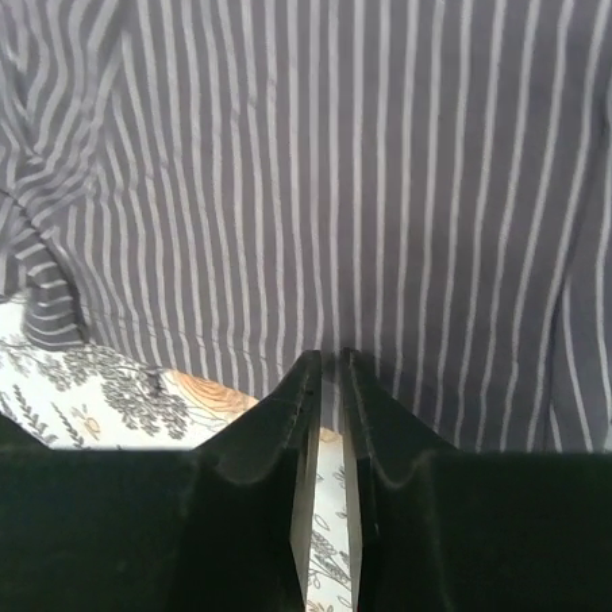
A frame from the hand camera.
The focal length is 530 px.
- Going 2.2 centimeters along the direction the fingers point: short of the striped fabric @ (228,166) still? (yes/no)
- yes
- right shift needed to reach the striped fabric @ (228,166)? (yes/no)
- no
